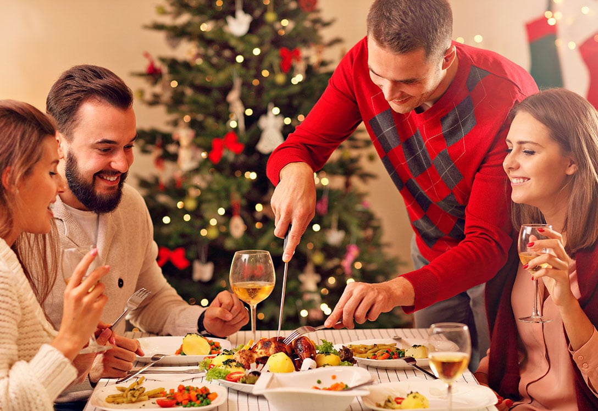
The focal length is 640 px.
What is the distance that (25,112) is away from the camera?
4.66 feet

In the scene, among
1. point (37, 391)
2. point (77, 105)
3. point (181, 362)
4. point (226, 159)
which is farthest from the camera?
point (226, 159)

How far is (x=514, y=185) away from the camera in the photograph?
191 centimetres

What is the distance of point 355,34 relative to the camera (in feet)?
16.6

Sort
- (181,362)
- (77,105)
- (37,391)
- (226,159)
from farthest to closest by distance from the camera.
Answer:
(226,159) → (77,105) → (181,362) → (37,391)

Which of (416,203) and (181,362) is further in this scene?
(416,203)

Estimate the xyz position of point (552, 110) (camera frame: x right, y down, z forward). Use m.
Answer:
(0.73, -0.28, 1.85)

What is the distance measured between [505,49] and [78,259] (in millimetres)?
3700

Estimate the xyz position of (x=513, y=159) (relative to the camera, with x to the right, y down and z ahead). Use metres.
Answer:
(0.64, -0.14, 1.89)

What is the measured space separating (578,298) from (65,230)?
61.4 inches

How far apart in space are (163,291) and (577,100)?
60.1 inches

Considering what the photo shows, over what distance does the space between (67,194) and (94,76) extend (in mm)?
404

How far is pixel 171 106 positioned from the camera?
12.9 ft

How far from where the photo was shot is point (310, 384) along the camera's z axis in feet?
4.52

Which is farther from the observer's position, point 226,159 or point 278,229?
point 226,159

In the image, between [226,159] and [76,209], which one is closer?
[76,209]

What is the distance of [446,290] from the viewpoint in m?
1.84

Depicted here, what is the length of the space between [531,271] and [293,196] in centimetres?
69

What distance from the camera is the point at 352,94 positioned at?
234 cm

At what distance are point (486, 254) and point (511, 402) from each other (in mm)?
436

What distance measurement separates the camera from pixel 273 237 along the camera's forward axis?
3.75 meters

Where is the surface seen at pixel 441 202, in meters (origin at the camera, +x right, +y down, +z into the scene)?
(0.49, -0.01, 2.22)

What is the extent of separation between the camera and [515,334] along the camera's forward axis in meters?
1.97
